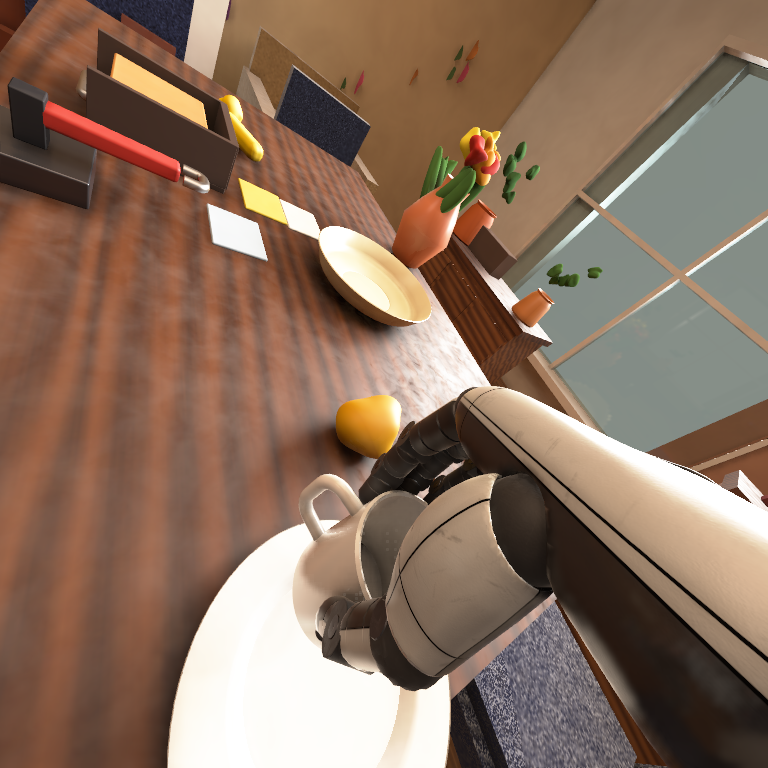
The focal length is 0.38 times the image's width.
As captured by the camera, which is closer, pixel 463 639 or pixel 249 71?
pixel 463 639

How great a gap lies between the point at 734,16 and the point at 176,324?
12.390 feet

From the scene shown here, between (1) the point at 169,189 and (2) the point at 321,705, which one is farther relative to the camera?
(1) the point at 169,189

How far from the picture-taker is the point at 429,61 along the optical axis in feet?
8.59

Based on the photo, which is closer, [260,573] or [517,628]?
[260,573]

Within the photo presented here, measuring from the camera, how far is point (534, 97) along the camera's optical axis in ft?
9.92

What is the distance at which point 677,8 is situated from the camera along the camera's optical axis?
7.439 feet

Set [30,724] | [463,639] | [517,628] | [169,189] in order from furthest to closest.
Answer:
[169,189] → [517,628] → [30,724] → [463,639]

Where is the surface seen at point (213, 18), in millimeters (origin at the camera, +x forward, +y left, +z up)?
(1449, 776, 1663)

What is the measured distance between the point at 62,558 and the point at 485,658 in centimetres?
45.4

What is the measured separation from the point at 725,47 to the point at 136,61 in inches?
132.56

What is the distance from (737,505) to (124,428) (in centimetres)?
42.0

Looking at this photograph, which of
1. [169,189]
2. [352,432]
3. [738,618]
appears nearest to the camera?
[738,618]

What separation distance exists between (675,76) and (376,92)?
217.9cm

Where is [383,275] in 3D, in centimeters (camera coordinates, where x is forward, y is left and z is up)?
(88.3, 0.1, 30.1)

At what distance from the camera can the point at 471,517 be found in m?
0.10

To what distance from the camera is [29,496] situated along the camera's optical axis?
0.25 metres

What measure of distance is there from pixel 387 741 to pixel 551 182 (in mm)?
3651

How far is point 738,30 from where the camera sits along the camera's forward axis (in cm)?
203.0

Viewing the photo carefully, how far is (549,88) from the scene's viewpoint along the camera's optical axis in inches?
115.05

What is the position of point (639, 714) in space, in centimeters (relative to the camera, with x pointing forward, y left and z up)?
(6.1, -4.9, -6.3)

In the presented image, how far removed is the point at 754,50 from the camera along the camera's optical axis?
1.92 metres

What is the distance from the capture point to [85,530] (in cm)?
26.0
